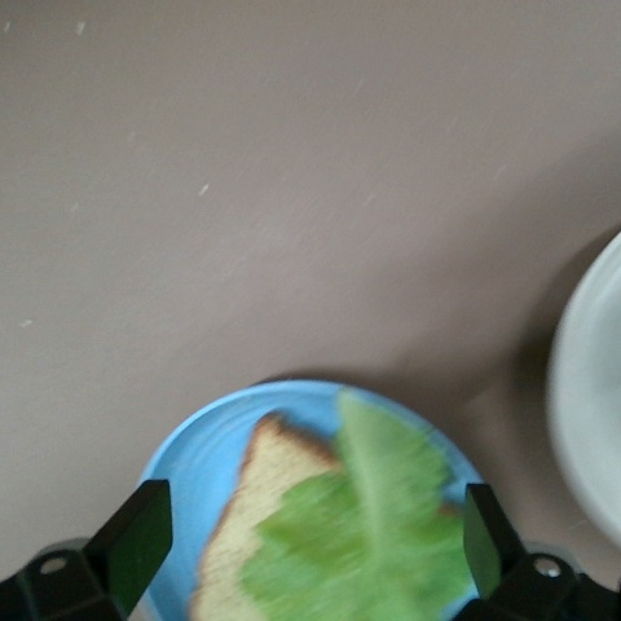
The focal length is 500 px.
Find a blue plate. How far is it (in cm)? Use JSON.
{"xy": [199, 458], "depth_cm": 27.4}
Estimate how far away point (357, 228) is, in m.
0.249
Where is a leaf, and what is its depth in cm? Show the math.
Pixel: (360, 544)
Edges: (289, 491), (460, 596)
Span in pixels = √((460 - 289)² + (596 - 491)²) = 201 px
Physical span ≈ 9.4 cm
Depth = focal length × physical span / span in pixels = 500 × 9.4 / 201 = 23.4 cm
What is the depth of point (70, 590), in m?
0.098
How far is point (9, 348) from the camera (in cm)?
29.5
